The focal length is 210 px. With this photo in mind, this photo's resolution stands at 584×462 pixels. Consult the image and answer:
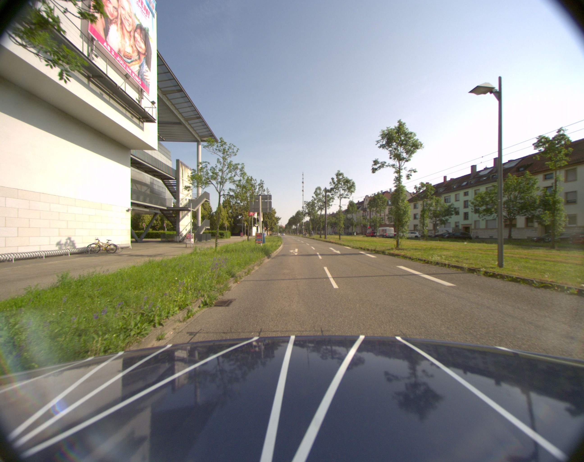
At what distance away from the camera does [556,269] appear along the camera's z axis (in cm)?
721

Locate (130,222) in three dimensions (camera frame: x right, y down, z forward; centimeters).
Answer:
(-1376, -94, 1735)

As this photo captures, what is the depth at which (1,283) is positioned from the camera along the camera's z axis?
6.31 m

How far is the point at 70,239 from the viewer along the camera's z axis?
12446mm

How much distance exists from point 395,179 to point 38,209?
2031cm

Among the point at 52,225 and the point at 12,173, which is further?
the point at 52,225

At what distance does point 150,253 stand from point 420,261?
1680 centimetres

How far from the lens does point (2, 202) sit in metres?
9.36

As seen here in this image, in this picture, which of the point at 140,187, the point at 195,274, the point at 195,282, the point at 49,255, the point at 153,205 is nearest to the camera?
the point at 195,282

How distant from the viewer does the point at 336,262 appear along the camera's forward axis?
415 inches

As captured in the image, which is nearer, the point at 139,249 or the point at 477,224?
the point at 139,249

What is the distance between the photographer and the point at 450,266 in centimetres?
796

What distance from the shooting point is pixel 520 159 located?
37.5 meters

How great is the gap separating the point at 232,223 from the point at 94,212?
5353 cm

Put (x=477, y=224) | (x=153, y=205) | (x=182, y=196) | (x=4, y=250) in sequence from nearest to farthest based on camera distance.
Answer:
(x=4, y=250)
(x=153, y=205)
(x=182, y=196)
(x=477, y=224)

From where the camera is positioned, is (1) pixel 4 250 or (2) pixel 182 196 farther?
(2) pixel 182 196

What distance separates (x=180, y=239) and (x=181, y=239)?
15.1 inches

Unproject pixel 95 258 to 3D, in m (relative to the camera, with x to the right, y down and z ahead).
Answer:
(-11.33, 1.42, 11.76)

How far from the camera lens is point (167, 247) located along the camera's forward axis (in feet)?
62.0

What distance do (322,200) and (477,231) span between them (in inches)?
1263

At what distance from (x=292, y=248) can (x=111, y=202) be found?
14.9 meters

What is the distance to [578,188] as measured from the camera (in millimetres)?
27225

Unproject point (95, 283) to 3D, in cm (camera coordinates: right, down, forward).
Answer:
(-529, 135, 549)
